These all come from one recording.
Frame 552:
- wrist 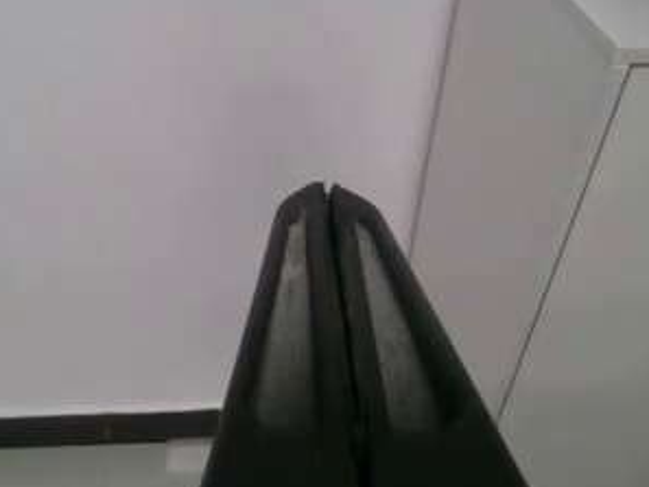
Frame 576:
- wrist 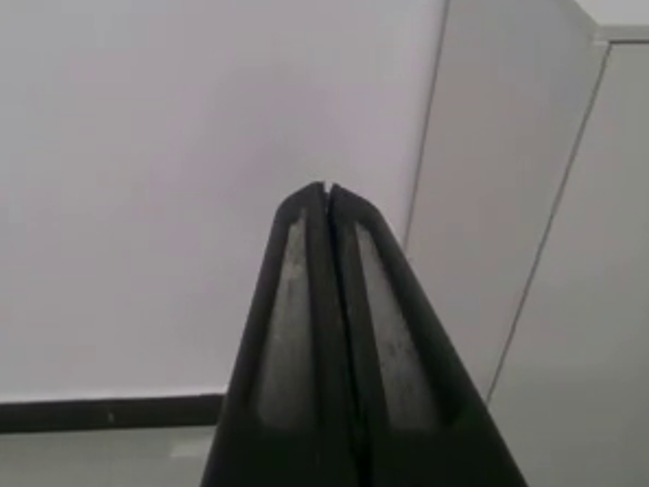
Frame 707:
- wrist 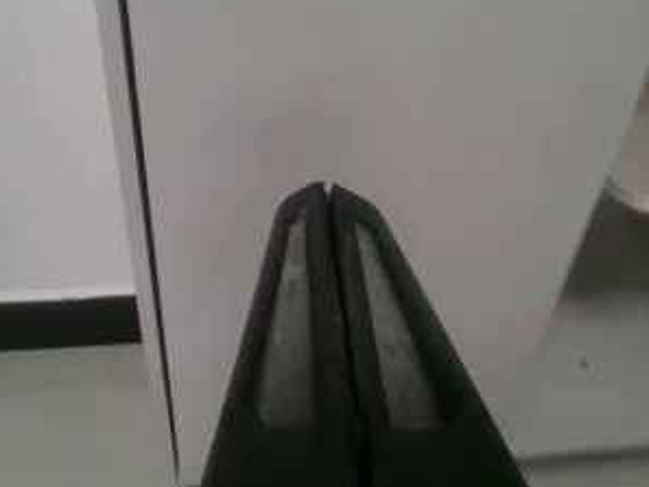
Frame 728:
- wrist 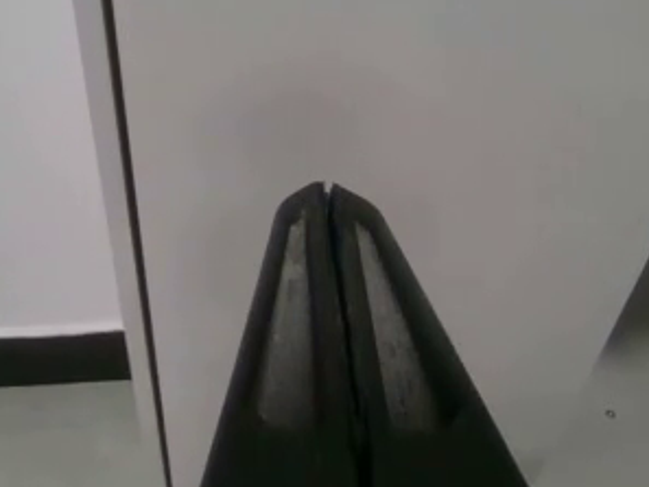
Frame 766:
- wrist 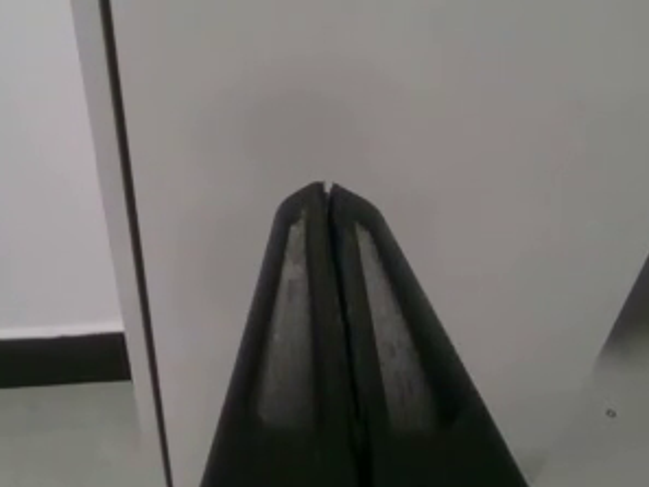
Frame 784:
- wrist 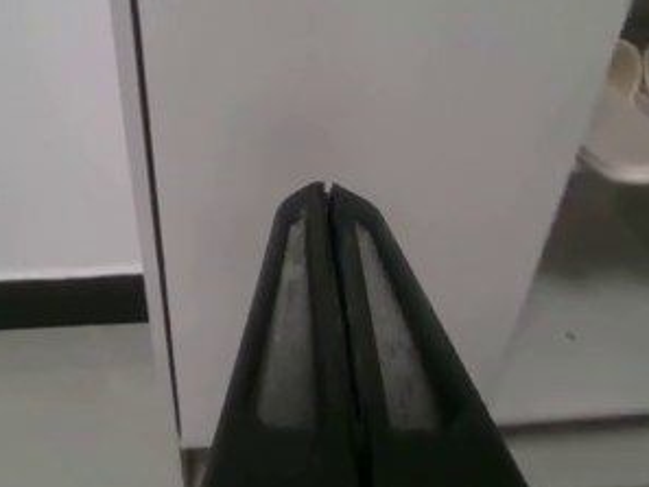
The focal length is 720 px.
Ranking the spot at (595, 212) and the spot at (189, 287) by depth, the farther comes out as the spot at (595, 212).
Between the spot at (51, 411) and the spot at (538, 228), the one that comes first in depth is the spot at (538, 228).
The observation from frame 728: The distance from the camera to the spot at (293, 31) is 0.23 metres.
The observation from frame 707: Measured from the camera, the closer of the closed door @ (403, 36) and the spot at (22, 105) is the closed door @ (403, 36).
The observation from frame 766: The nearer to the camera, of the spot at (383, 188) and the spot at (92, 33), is the spot at (92, 33).
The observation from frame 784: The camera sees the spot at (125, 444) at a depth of 0.69 metres.
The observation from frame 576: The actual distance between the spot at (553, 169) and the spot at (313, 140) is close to 0.32 metres.
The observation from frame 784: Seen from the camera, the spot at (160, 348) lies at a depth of 0.44 metres.
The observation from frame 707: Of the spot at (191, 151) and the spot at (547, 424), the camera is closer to the spot at (191, 151).
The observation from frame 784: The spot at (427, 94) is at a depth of 0.36 metres.
